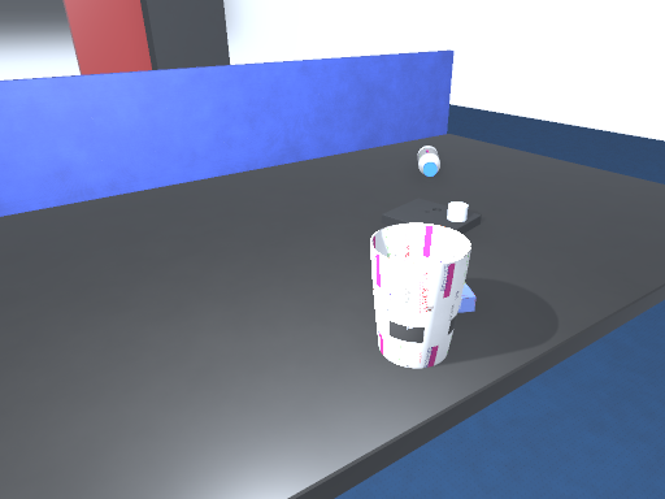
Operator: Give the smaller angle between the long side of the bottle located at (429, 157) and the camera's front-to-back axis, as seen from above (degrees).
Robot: 8°
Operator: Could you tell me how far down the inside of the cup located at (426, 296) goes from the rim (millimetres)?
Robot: 117 millimeters
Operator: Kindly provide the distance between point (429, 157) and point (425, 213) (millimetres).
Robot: 270 millimeters
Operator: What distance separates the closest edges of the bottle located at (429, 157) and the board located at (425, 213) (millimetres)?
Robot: 162 millimeters
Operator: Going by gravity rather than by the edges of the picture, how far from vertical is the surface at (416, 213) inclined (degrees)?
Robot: 90°
